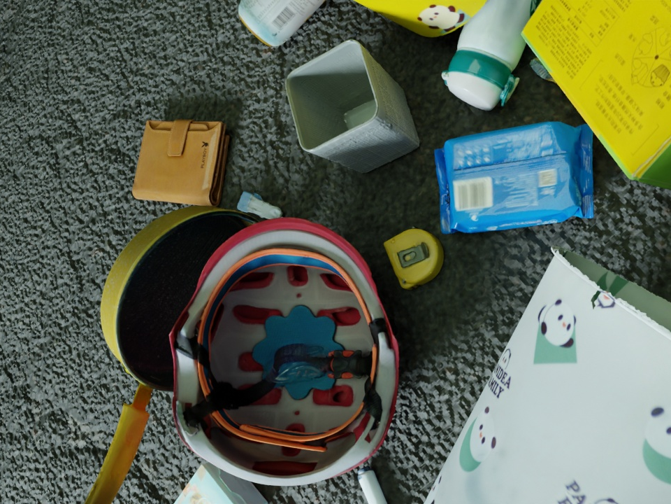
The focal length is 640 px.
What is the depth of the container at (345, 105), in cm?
66.3
